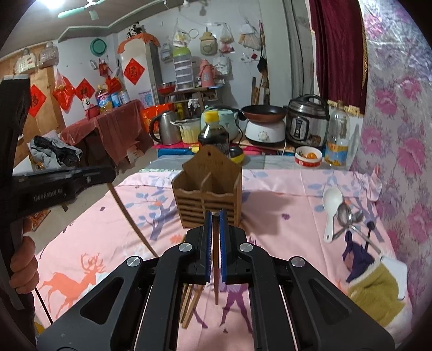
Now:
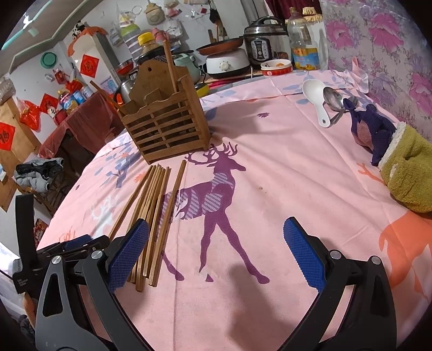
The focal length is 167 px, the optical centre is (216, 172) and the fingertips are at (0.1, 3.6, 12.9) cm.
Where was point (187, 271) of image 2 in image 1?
[211, 323]
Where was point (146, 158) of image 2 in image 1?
[183, 223]
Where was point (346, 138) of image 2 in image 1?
[338, 255]
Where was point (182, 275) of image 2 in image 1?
[206, 326]
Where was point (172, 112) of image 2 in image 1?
[220, 205]
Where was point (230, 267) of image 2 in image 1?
[239, 328]
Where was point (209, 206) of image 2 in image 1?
[232, 287]
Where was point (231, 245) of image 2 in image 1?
[242, 315]
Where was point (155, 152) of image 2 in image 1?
[192, 223]
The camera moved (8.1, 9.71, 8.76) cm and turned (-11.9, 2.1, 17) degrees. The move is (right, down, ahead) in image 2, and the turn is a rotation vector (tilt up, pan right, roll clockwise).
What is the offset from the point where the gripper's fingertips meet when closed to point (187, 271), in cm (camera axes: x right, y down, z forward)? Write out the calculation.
Same point in image 1: (211, 323)
Lens distortion: too large to triangulate
Depth ≈ 14.8 cm
Right of the camera ≈ -3.0 cm
Down from the camera ≈ 10.2 cm
From the fingertips = (right, down, depth) - fingertips = (-3.0, 10.2, 14.8) - (0.1, 3.6, 12.9) = (-3.1, 6.6, 1.9) cm
If I closed now, would that point be between the fingertips? no
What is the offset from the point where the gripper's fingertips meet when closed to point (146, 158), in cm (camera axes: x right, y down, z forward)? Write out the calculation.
Same point in image 1: (183, 223)
Lens distortion: too large to triangulate
Depth ≈ 33.5 cm
Right of the camera ≈ -15.0 cm
Down from the camera ≈ -3.0 cm
From the fingertips = (right, down, depth) - fingertips = (-15.0, -3.0, 33.5) - (0.1, 3.6, 12.9) = (-15.1, -6.6, 20.6) cm
If I closed now, would that point be between the fingertips? no
